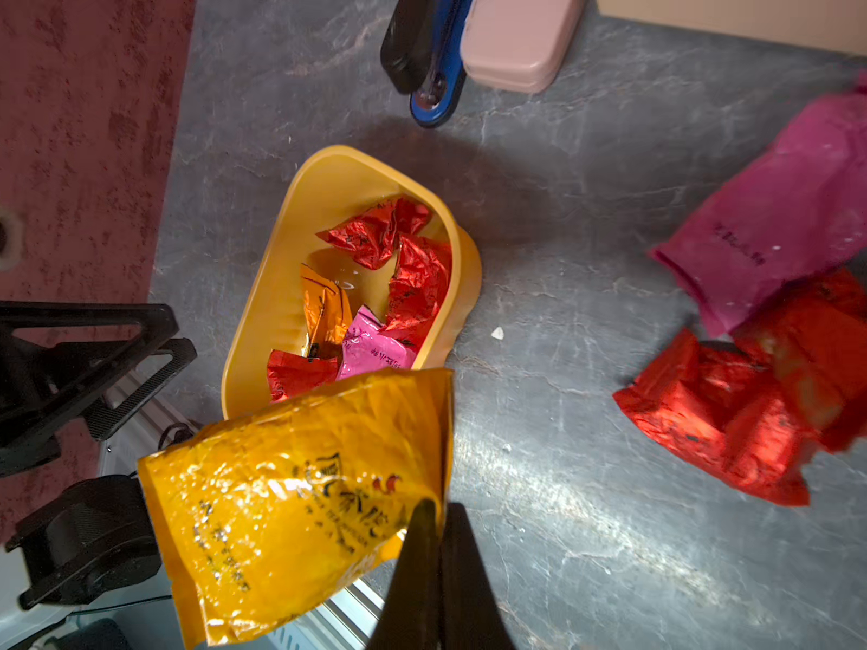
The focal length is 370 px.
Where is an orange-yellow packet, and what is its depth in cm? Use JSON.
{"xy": [282, 499], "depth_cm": 8.4}
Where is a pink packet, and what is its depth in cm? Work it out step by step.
Pixel: (864, 161)
Edge pixels: (782, 132), (856, 252)
Size in the image = sqrt((856 - 782)^2 + (252 - 132)^2) = 141 px
Physical size: about 6.3 cm
Distance from the camera = focal length * physical size / size in the image = 370 * 6.3 / 141 = 16.5 cm
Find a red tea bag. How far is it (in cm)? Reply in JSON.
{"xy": [419, 280], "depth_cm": 25.5}
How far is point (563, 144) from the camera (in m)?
0.24
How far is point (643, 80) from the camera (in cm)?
22.1
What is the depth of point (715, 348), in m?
0.20
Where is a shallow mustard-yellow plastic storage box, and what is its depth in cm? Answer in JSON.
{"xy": [340, 183], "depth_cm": 29.0}
